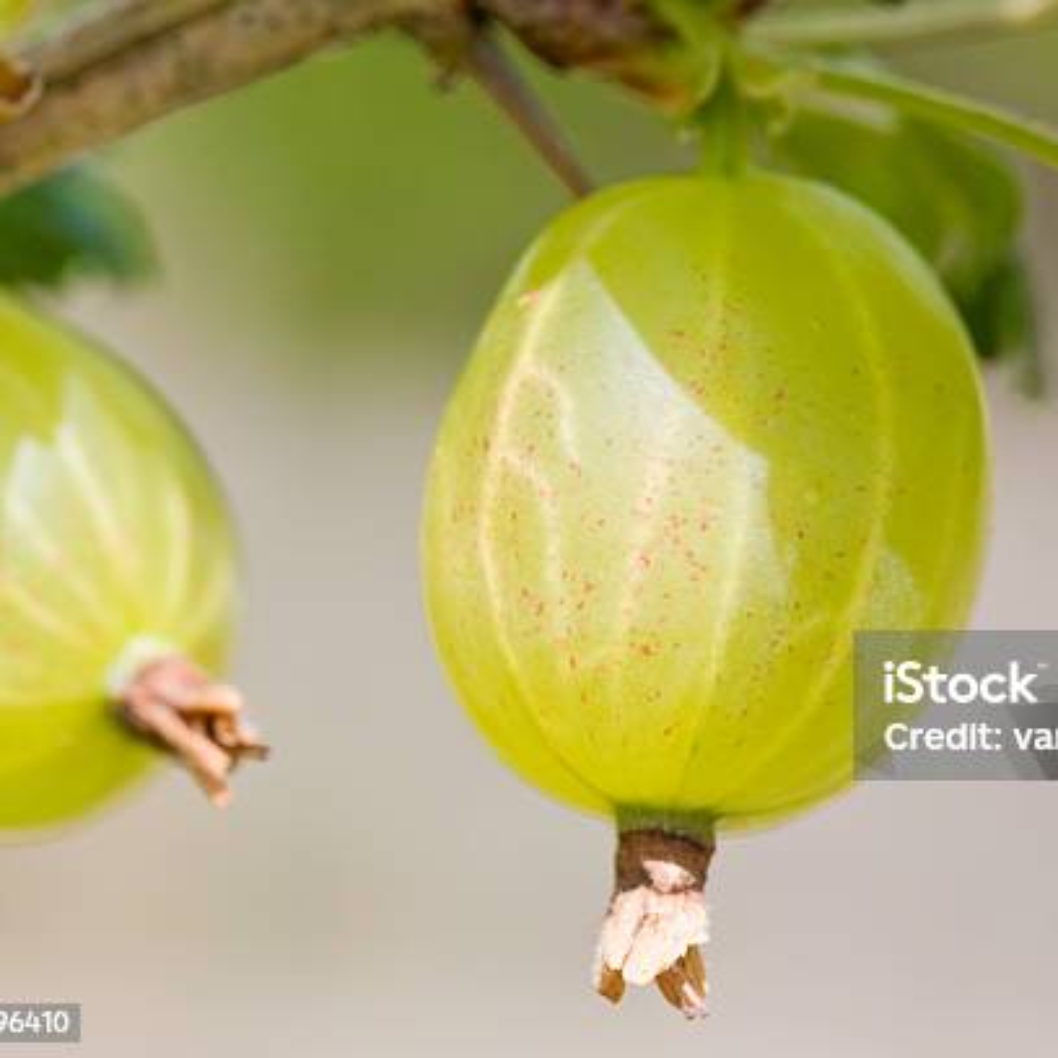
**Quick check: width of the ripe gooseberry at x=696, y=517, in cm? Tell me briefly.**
Maybe 1.6 centimetres.

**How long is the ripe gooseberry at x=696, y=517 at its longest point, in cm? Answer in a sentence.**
It's 2.4 centimetres long.

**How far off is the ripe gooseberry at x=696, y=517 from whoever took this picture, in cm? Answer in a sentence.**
That's 10.3 centimetres.

